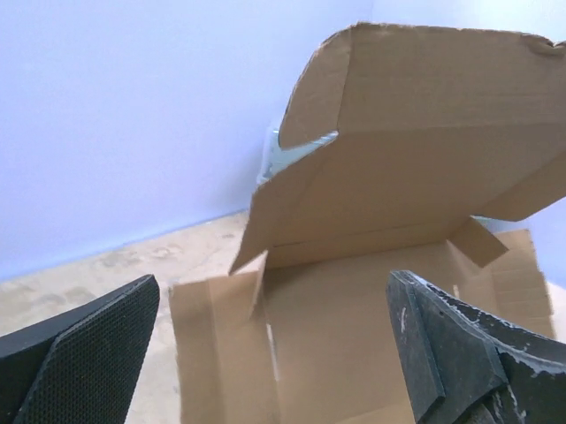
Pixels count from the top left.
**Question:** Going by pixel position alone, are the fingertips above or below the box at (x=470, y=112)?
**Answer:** below

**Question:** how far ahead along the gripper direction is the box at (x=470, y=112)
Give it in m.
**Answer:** roughly 0.128m

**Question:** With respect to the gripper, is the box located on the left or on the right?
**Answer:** right

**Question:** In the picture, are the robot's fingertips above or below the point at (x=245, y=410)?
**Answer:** above

